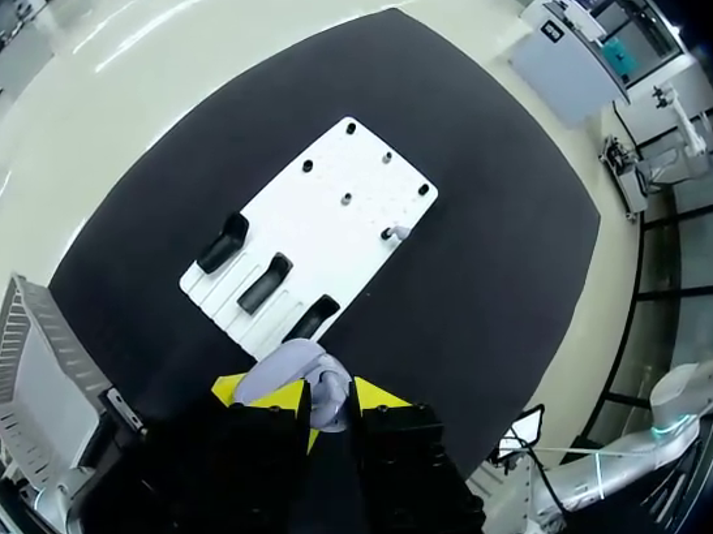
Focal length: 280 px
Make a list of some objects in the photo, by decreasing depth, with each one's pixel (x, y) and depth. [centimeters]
white pegboard: [329, 210], 30.3 cm
black curved plastic part: [274, 276], 26.8 cm
black curved plastic part: [326, 306], 26.2 cm
black curved plastic part: [232, 237], 26.1 cm

